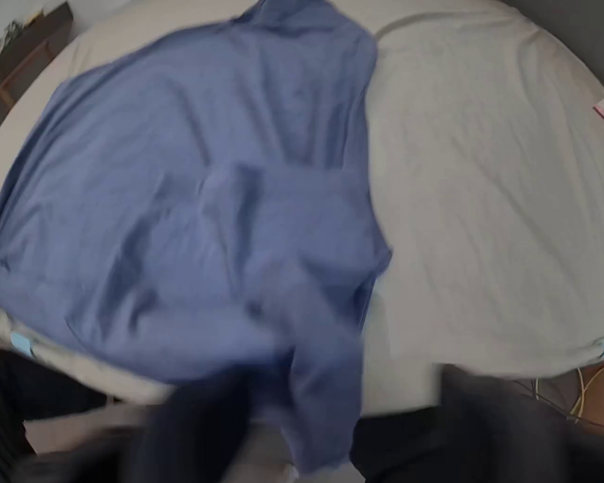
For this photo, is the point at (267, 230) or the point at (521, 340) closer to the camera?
The point at (521, 340)

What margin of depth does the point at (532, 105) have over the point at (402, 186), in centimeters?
4.6 cm

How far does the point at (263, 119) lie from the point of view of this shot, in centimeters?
23.2 cm

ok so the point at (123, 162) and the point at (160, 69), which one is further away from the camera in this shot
The point at (160, 69)

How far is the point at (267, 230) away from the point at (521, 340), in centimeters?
22.0 cm

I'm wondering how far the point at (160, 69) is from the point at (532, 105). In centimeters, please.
52.6 cm

